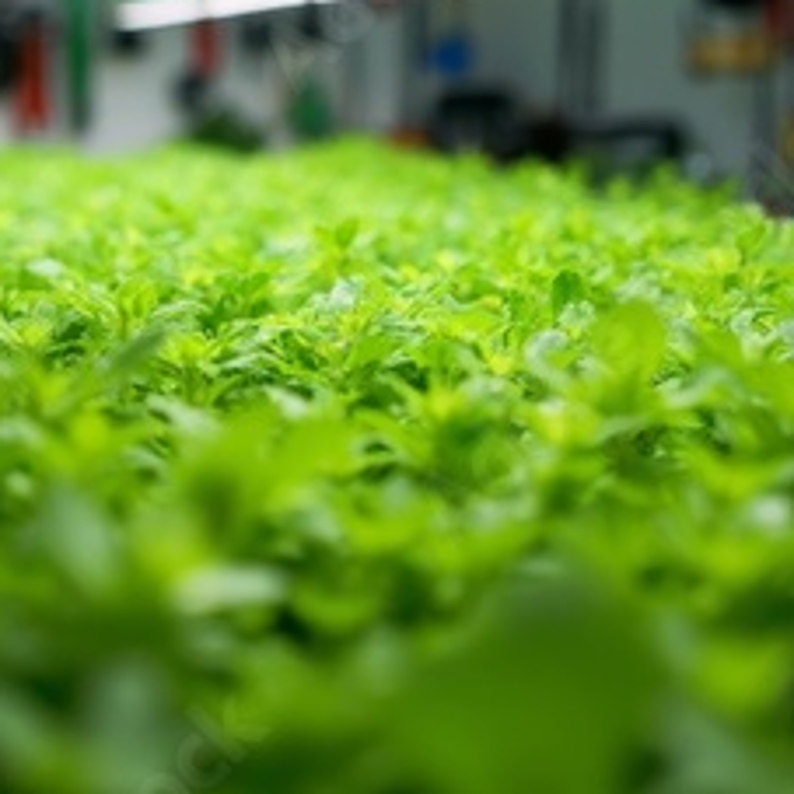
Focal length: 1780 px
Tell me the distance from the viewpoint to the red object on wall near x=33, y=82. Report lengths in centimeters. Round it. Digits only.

447

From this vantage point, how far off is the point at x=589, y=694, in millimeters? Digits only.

854

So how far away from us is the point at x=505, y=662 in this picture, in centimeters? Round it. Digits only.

86

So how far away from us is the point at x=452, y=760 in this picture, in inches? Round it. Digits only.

34

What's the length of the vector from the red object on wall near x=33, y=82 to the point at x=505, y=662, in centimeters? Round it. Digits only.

370

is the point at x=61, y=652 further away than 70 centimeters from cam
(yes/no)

yes

